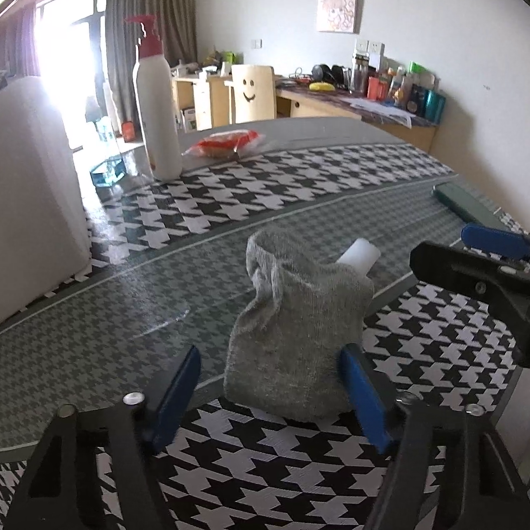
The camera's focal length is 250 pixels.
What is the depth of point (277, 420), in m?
0.11
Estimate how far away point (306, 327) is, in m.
0.11
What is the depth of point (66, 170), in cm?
16.4
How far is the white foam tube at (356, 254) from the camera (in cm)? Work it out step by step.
Actual span ~ 2.2 cm
Opposite edges: (348, 248), (372, 266)
Span in pixels = sqrt((372 - 348)**2 + (266 - 248)**2) = 30 px
Distance = focal length * actual span / span in pixels = 250 * 2.2 / 30 = 18.3 cm
